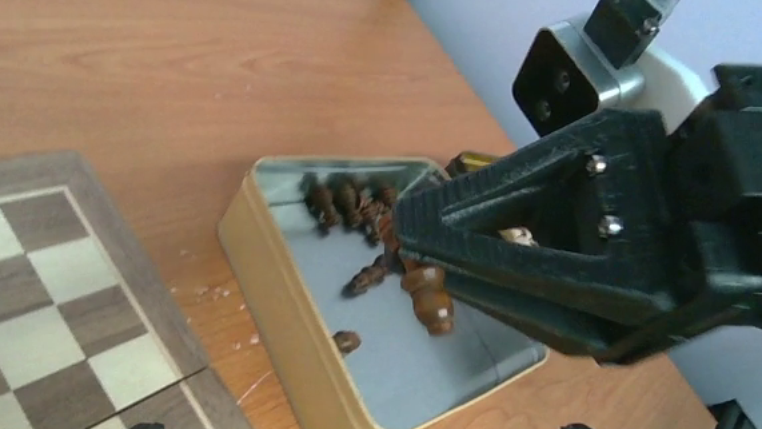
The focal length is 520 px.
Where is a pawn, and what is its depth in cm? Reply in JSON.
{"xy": [425, 281], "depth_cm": 16.9}
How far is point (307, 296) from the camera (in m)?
0.276
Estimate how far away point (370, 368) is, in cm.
34.8
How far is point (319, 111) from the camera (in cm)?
47.6
